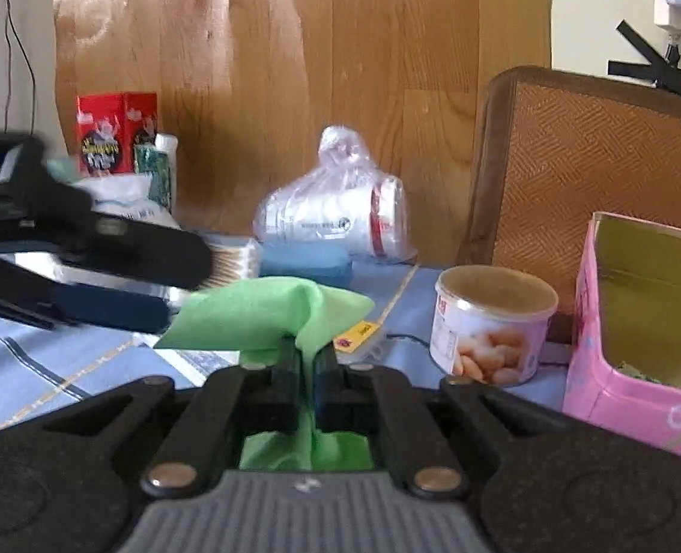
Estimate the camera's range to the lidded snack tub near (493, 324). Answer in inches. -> I'd say 10.5 in.
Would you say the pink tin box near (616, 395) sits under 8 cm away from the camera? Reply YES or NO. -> NO
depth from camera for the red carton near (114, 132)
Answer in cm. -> 49.0 cm.
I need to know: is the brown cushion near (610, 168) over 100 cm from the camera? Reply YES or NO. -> NO
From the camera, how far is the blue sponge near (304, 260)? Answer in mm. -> Around 395 mm.
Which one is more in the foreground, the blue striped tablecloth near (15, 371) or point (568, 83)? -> The blue striped tablecloth near (15, 371).
